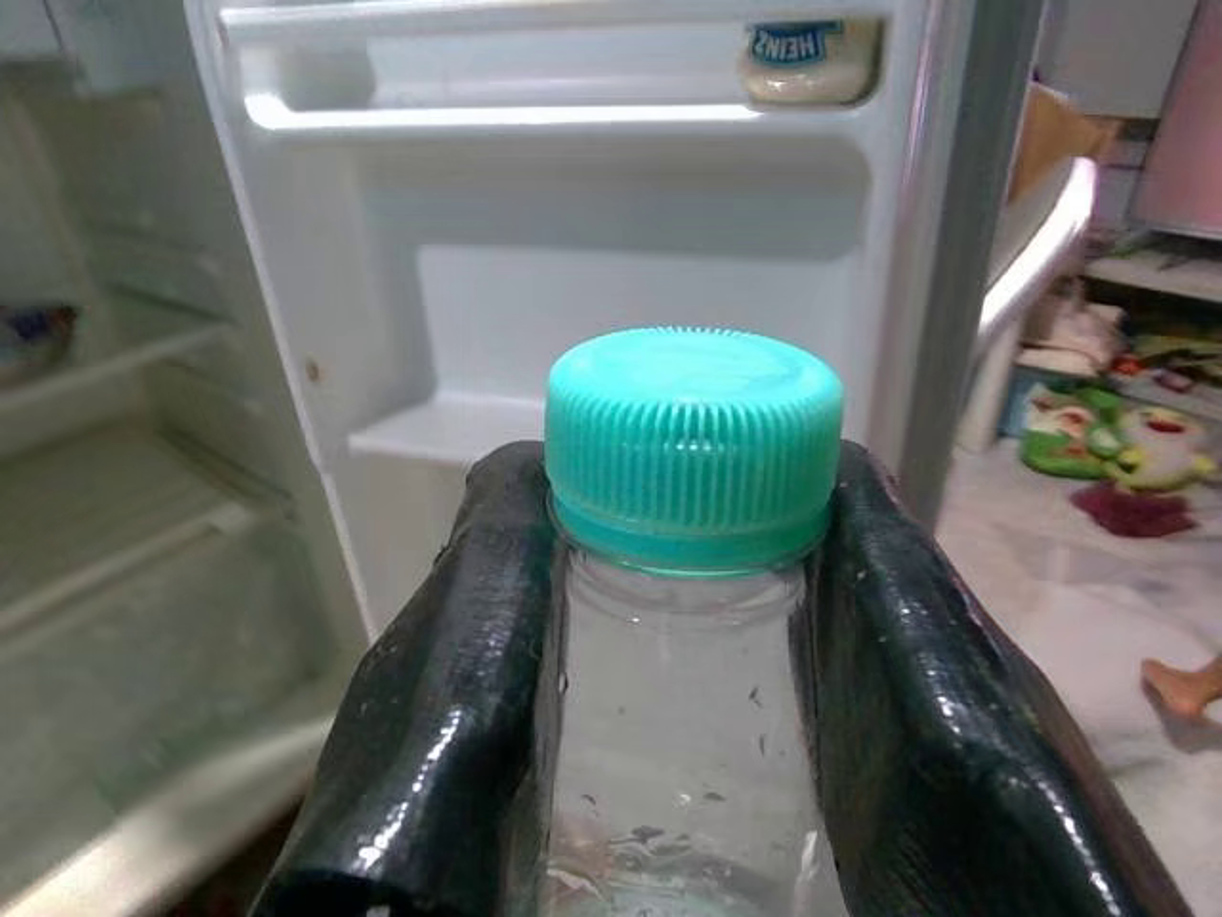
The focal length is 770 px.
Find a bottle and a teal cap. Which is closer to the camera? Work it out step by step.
Bottle: at (795, 62), depth ≈ 30.1 cm
Teal cap: at (694, 438), depth ≈ 6.7 cm
Compare the depths: 6.7 < 30.1
Closer to the camera: teal cap
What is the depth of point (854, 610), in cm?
6.8
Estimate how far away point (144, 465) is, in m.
0.76
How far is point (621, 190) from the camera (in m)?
0.42
